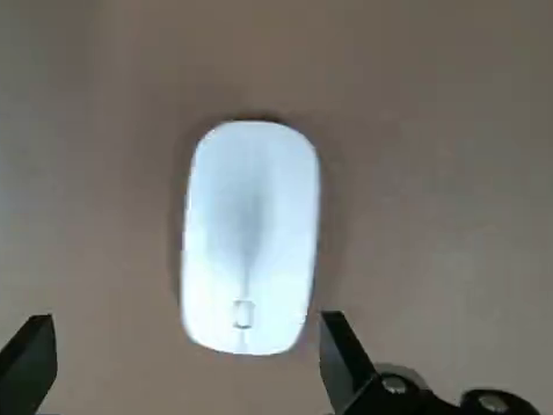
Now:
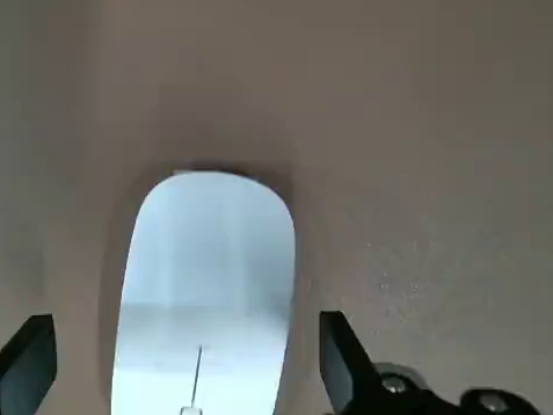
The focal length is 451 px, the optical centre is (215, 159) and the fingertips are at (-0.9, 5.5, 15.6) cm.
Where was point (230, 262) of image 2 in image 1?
[266, 208]
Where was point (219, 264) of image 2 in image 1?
[257, 210]
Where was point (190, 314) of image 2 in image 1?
[235, 258]
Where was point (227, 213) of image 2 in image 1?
[263, 161]
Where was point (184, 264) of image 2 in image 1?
[230, 212]
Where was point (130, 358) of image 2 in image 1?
[192, 292]
